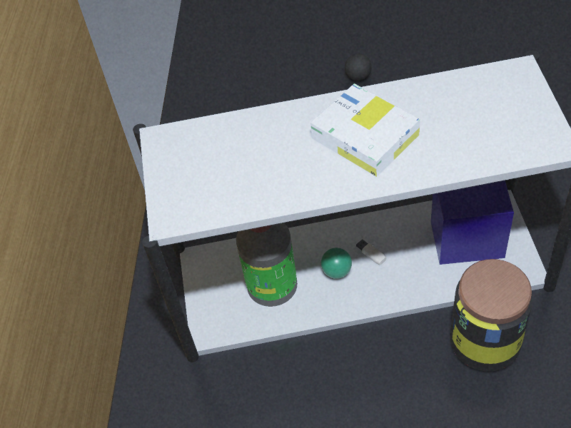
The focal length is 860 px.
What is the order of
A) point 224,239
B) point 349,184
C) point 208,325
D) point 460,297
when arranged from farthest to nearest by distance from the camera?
point 224,239, point 208,325, point 460,297, point 349,184

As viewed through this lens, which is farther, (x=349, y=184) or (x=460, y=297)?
(x=460, y=297)

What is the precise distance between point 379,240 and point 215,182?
310 mm

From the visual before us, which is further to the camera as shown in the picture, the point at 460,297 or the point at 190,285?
the point at 190,285

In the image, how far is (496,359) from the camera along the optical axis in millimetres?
1004

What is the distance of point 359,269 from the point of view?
1.125 meters

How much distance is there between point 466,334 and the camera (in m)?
0.985

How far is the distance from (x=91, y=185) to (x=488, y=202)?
823mm

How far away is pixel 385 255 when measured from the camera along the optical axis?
1136mm

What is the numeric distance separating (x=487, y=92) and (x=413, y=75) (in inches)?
15.34

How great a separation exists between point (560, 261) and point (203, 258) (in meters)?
0.457

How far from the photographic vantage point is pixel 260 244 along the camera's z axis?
1014 millimetres

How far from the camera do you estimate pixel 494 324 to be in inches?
37.37

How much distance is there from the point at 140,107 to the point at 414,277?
1610 mm

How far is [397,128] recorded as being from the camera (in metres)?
0.911

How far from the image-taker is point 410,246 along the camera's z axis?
114.0 centimetres

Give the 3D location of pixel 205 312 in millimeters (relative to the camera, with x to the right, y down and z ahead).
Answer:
(-102, 127, 1107)

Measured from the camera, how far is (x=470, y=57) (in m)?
1.359

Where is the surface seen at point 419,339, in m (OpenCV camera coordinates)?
(0.165, 0.156, 1.069)

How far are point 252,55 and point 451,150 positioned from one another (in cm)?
57.3

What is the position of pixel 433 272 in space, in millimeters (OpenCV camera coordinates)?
(191, 75, 1113)

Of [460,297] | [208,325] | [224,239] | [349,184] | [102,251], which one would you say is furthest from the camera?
[102,251]
